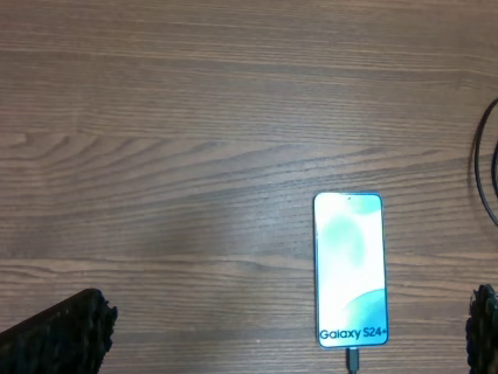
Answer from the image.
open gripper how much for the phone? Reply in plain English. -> Looks like 0.074 metres.
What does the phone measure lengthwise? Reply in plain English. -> close to 0.157 metres
